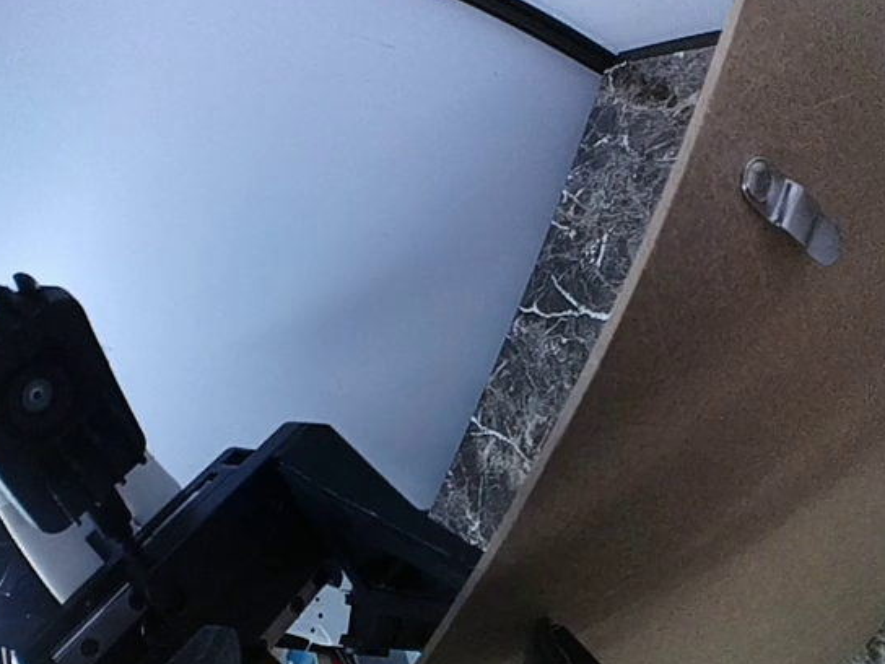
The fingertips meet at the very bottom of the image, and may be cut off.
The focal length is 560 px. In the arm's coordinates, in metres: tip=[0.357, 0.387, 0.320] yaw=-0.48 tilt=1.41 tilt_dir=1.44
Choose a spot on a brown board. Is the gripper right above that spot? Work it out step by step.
Brown board: at (711, 521)
Spot straight below the gripper: (429, 659)
Offset right in the image ≈ 0.044 m
Offset up in the image ≈ 0.014 m
Image right, in the arm's axes = (cos(yaw), sin(yaw)) = (cos(-0.48), sin(-0.48)) = (0.887, -0.462)
Image up, in the arm's axes = (-sin(yaw), cos(yaw)) = (0.462, 0.887)
Move = offset right × image right + offset up × image up = 0.044 × (0.887, -0.462) + 0.014 × (0.462, 0.887) = (0.045, -0.008) m
Target = tip + move = (0.357, 0.387) + (0.045, -0.008) = (0.402, 0.379) m
Length of the move = √(0.045² + (-0.008)²) = 0.046 m
Lined up (within 0.02 m)? 0.046 ≥ 0.02, so no
